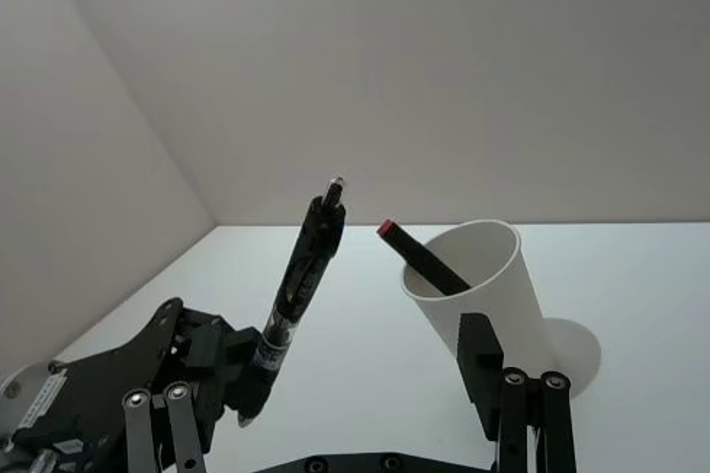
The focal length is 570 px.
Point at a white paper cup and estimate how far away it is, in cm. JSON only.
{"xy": [481, 251], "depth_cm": 42.6}
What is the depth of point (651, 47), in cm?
42.7
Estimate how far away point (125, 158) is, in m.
0.985
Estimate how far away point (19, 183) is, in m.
0.875
